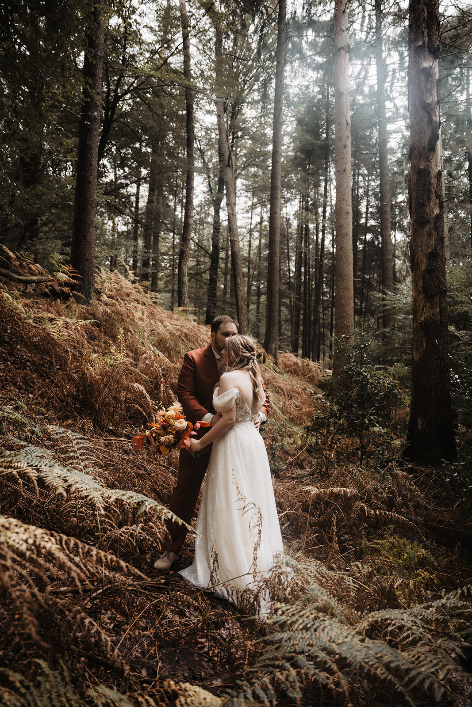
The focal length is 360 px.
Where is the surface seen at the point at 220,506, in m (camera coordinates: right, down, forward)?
(-0.12, 1.26, 2.96)

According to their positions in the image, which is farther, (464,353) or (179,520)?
(464,353)

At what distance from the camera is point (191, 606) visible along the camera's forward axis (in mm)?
2568

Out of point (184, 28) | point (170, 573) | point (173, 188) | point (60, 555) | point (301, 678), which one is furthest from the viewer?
point (173, 188)

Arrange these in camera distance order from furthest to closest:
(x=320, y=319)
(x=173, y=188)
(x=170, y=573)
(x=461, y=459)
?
(x=320, y=319), (x=173, y=188), (x=461, y=459), (x=170, y=573)

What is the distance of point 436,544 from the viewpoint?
3605 millimetres

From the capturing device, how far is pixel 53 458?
10.1ft

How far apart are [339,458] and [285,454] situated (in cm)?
101

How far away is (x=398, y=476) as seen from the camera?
4.32 metres

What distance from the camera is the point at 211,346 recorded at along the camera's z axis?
3654mm

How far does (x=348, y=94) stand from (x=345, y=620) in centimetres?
983

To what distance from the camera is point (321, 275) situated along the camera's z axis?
22.8 metres

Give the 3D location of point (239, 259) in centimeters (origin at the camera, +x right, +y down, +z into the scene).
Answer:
(12, -360, 1381)

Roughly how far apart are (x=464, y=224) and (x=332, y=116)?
938 centimetres

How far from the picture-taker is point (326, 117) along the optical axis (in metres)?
19.4

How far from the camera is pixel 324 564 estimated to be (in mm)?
3266

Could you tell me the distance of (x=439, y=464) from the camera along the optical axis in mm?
4676

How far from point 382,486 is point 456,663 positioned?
7.25ft

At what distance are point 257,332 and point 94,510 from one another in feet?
59.3

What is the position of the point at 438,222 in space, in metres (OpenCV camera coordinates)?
(2.75, -1.77, 4.89)

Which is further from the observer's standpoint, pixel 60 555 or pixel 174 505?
pixel 174 505

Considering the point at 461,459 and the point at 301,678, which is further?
the point at 461,459

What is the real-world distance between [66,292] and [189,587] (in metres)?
5.80
